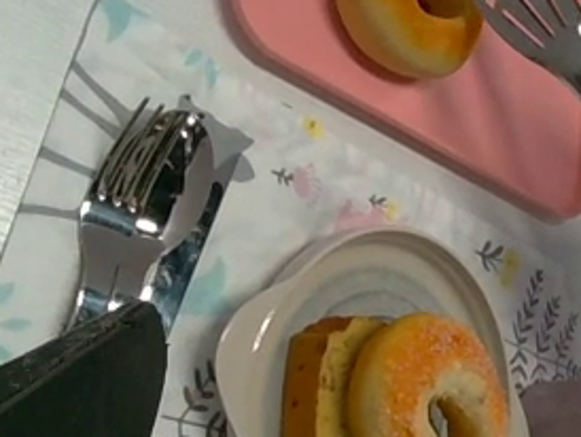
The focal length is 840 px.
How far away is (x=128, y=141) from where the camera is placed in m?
0.354

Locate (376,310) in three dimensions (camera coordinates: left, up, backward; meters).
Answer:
(-0.045, -0.048, -0.432)

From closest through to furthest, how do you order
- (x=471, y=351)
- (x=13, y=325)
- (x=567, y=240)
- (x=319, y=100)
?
(x=13, y=325) → (x=471, y=351) → (x=319, y=100) → (x=567, y=240)

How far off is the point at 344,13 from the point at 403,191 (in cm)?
10.3

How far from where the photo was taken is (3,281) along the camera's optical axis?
0.328m

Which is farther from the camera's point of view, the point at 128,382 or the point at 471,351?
the point at 471,351

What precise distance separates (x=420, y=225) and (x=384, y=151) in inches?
1.88

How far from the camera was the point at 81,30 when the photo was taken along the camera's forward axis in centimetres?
36.0

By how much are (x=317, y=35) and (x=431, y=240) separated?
123 mm

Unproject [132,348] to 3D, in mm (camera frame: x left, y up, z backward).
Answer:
(25, -21, -137)

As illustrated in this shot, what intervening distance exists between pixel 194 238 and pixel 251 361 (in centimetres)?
5.9

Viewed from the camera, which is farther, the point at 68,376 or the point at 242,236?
the point at 242,236

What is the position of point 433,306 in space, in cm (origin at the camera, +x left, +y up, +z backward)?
(-8.0, -4.9, -45.8)

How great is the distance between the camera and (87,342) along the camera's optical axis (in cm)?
12.3

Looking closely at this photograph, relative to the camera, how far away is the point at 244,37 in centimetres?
40.9

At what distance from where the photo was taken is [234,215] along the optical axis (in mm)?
393

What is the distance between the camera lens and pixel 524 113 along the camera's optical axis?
0.541m

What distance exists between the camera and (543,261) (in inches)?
21.33

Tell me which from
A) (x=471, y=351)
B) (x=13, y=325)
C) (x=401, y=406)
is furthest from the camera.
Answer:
(x=471, y=351)

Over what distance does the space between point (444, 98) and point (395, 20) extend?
0.083m

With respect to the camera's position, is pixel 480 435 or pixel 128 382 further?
pixel 480 435

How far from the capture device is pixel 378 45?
434 mm

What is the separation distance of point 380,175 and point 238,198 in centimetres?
9.5
